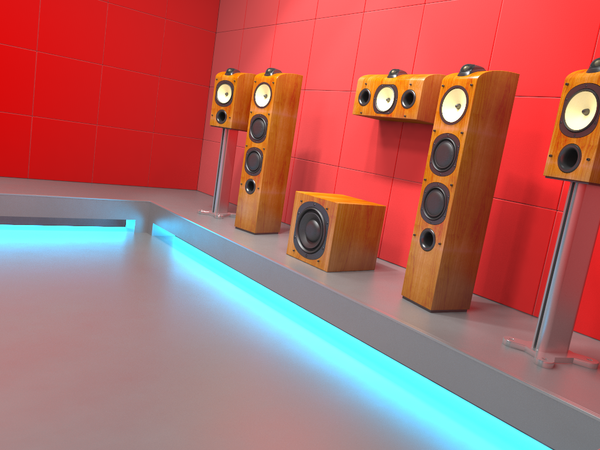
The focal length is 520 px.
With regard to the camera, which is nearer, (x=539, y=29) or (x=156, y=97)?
(x=539, y=29)

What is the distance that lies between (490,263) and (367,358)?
2.72ft

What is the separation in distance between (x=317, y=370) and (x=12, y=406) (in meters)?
1.07

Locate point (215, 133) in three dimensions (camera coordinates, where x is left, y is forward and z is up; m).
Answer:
(0.79, 4.85, 0.86)

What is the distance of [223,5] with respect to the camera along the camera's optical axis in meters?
4.78

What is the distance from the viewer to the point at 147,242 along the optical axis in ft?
12.3

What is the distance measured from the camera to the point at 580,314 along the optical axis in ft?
7.39

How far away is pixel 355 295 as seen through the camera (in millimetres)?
2304

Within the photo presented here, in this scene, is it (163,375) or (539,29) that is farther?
(539,29)

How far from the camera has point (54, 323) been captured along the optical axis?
2125mm

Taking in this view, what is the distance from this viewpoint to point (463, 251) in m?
2.23

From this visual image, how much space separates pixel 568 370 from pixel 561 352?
0.36ft

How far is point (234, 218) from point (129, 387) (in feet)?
7.13

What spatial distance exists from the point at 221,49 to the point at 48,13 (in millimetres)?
1441

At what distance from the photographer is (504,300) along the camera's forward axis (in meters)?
2.53

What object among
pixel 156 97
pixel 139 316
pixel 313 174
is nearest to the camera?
pixel 139 316

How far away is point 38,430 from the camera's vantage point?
1.42 meters

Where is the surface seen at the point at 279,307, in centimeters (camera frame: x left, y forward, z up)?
(11, 276, -44)

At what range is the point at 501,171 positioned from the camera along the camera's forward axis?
2562mm

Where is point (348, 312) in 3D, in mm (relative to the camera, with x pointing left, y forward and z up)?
(-210, 2256, -380)

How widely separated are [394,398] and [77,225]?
2911 millimetres

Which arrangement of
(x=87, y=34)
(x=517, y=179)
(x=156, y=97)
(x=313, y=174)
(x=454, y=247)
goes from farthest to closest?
(x=156, y=97), (x=87, y=34), (x=313, y=174), (x=517, y=179), (x=454, y=247)
